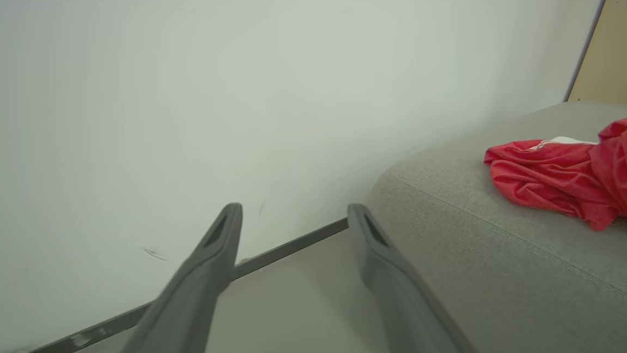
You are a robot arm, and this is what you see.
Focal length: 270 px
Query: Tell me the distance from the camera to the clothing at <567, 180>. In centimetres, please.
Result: 35.1 centimetres, roughly.
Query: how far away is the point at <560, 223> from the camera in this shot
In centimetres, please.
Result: Maybe 35.6 centimetres.
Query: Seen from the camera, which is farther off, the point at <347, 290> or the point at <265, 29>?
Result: Probably the point at <347, 290>.
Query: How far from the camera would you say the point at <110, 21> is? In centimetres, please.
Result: Close to 41.0 centimetres.
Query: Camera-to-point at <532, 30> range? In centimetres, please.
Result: 110.1 centimetres or so.
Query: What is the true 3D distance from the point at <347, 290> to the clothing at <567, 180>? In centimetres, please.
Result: Estimated: 53.5 centimetres.
